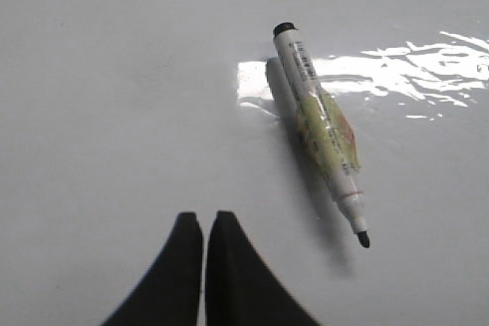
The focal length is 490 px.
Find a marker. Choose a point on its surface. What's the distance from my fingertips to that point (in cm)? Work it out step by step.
Where the fingertips would meet: at (204, 247), depth ~ 11.6 cm
Marker: at (326, 132), depth ~ 25.8 cm
Forward = object depth - fingertip depth = 25.8 - 11.6 = 14.2 cm
Right of the fingertips ~ 6.4 cm
Down from the fingertips ~ -2.0 cm
Straight-line distance = sqrt(forward**2 + right**2 + down**2) = sqrt(14.2**2 + 6.4**2 + (-2.0)**2) = 15.7 cm
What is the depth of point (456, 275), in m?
0.253
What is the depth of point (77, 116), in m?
0.289
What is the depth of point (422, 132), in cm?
28.6
